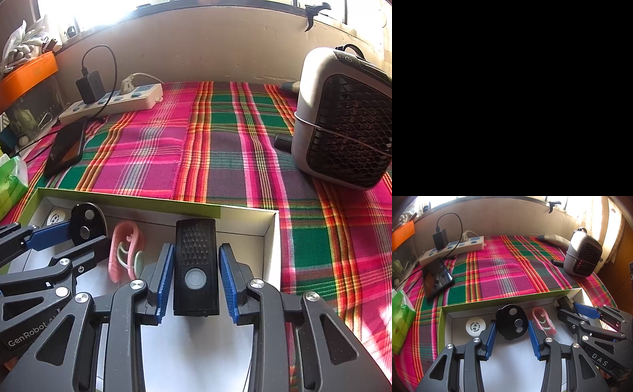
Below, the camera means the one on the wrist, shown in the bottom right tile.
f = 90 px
Looking at the picture, what's the actual width of the black oval key fob at (511, 321)?
=> Around 4.2 centimetres, I'd say.
If you measured from the camera, would the dark phone at (436, 276) or the shallow white box at (515, 361) be closer?
=> Pretty sure it's the shallow white box.
So which is further, the pink clip at (543, 322) or the plaid tablecloth at (506, 274)?
=> My answer is the plaid tablecloth.
